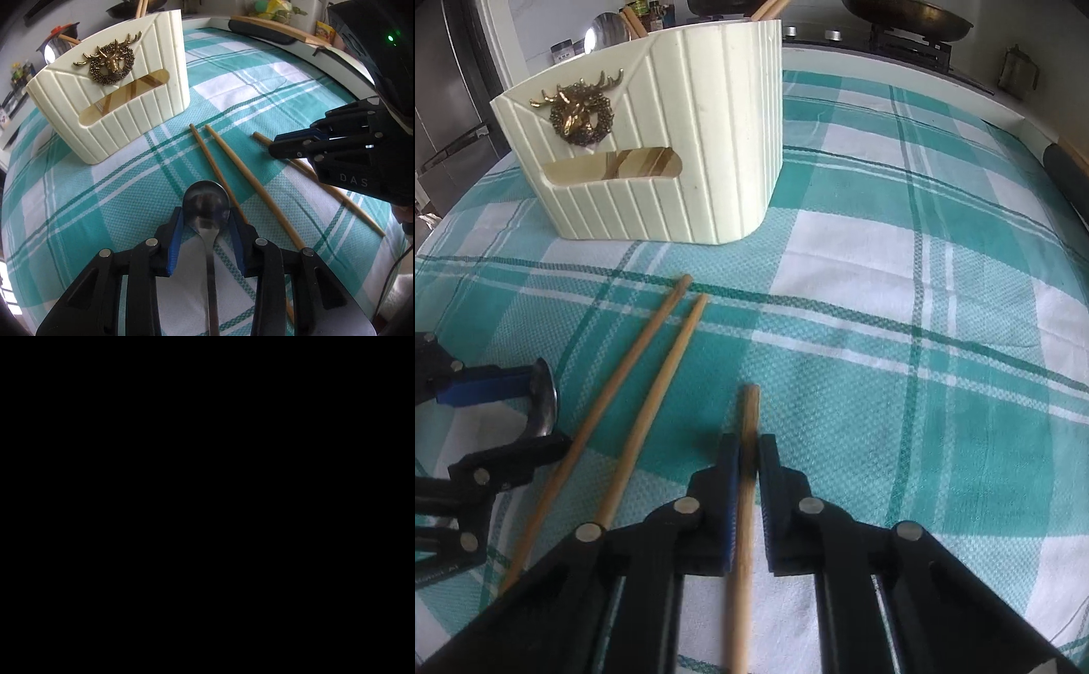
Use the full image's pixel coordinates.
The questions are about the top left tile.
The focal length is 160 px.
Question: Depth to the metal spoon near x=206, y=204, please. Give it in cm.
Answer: 11.2 centimetres.

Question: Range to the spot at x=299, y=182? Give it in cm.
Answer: 13.9 centimetres.

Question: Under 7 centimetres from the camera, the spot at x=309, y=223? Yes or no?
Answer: No.

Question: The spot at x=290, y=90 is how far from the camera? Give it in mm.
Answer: 217 millimetres.

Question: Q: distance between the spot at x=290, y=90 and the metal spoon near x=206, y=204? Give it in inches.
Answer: 9.4 inches.

